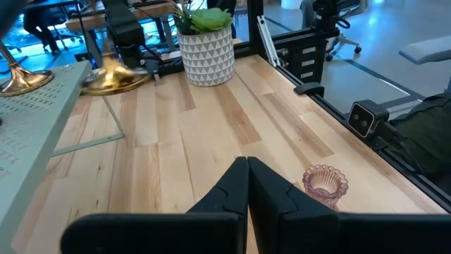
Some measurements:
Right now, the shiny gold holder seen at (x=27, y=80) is 35 cm from the gripper tips.
